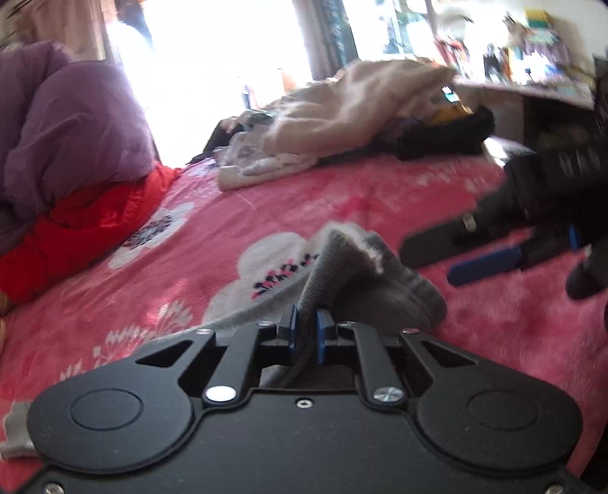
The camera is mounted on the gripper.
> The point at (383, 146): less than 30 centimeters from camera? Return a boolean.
false
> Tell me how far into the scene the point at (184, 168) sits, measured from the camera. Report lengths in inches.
approximately 37.2 inches
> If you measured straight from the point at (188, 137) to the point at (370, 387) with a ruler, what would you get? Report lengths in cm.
approximately 346.2 centimeters
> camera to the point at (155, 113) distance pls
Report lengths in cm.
approximately 263.1 centimeters
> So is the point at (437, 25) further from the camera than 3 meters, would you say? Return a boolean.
false
